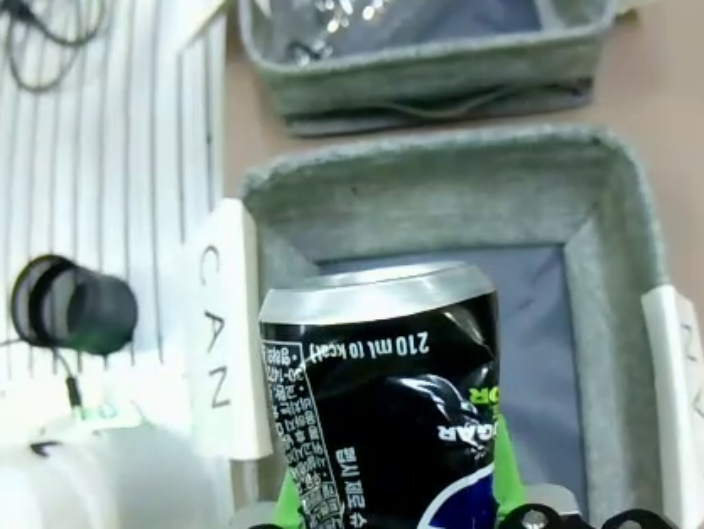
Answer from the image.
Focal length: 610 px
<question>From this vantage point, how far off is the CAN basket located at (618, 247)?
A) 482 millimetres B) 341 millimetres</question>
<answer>B</answer>
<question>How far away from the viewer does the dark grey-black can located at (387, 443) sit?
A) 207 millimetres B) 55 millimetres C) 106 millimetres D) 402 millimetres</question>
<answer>C</answer>
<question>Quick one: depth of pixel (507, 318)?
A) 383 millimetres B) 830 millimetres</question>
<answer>A</answer>
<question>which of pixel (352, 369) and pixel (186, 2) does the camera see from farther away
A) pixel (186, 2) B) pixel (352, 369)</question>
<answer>A</answer>
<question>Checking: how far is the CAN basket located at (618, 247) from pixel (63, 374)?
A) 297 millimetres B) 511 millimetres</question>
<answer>B</answer>
